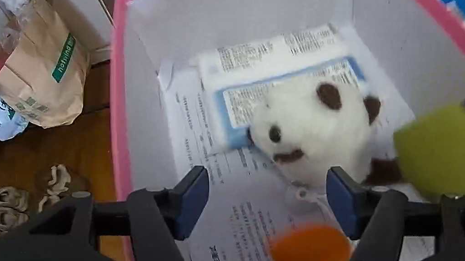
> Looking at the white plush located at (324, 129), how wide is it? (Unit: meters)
0.075
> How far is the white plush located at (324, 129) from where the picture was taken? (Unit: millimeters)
187
